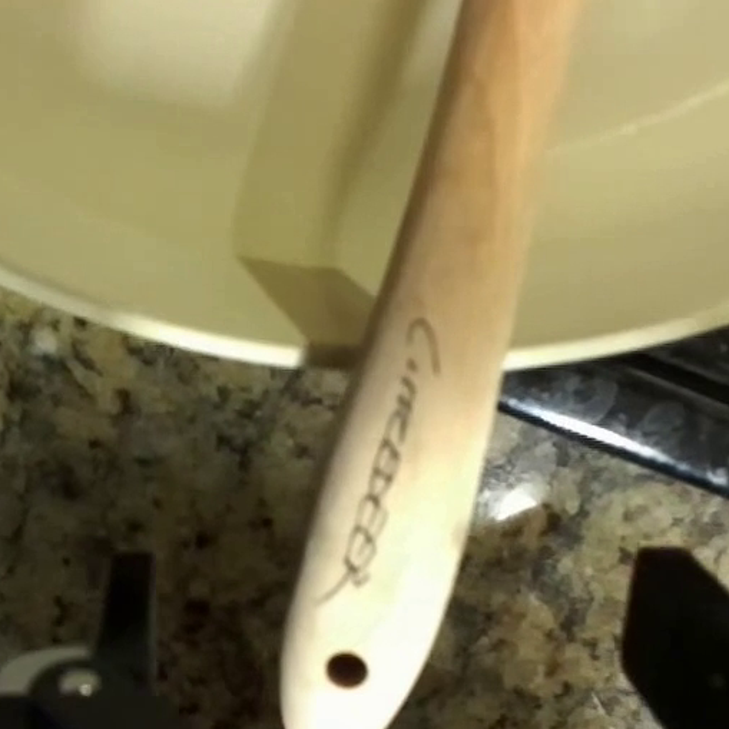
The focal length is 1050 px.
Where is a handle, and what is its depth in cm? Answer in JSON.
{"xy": [396, 499], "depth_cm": 14.3}
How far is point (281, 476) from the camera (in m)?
0.30
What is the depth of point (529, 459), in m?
0.29
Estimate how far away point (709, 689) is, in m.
0.14
